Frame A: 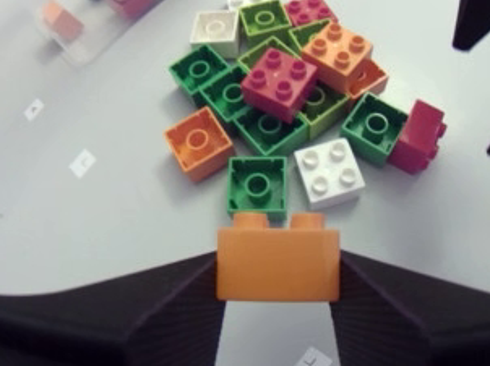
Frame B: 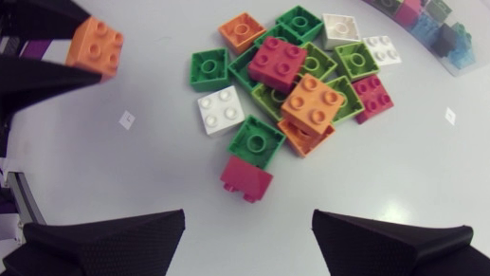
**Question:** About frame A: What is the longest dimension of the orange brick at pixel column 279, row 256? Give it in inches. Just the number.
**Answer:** 1.3

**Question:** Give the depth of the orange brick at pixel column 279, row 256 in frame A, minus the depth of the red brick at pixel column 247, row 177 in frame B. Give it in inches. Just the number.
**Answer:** -2.0

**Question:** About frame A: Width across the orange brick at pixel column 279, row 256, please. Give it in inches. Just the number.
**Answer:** 0.8

